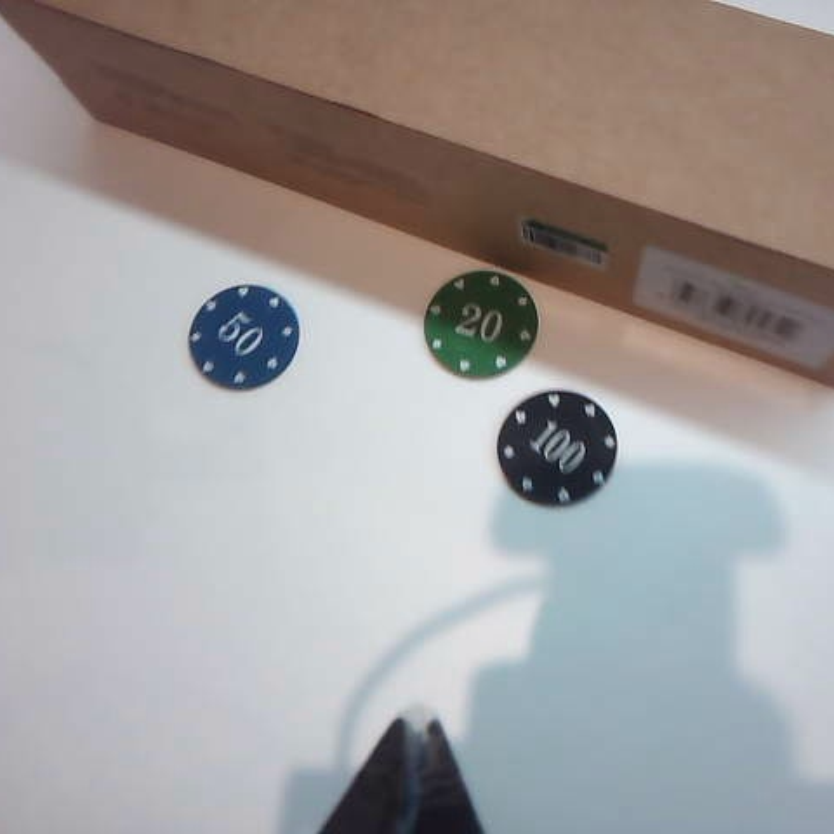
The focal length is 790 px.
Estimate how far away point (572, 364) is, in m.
0.262
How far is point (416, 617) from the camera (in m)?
0.249
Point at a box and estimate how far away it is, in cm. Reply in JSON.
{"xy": [754, 183], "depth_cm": 19.7}
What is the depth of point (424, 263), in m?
0.275
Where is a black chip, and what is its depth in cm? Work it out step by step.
Position in the image: (558, 443)
Opposite edges: (497, 448), (615, 448)
Span in the image = 615 - 497 = 118 px
Actual span ~ 3.8 cm
Distance from the camera = focal length * actual span / span in the image = 790 * 3.8 / 118 = 25.4 cm
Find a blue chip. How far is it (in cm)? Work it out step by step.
Position in the image: (245, 330)
Opposite edges: (190, 337), (297, 337)
Span in the image = 297 - 190 = 107 px
Actual span ~ 3.8 cm
Distance from the camera = focal length * actual span / span in the image = 790 * 3.8 / 107 = 28.1 cm
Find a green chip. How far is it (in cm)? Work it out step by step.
Position in the image: (482, 317)
Opposite edges: (441, 363), (520, 284)
Span in the image = sqrt((520 - 441)**2 + (363 - 284)**2) = 112 px
Actual span ~ 3.8 cm
Distance from the camera = focal length * actual span / span in the image = 790 * 3.8 / 112 = 26.8 cm
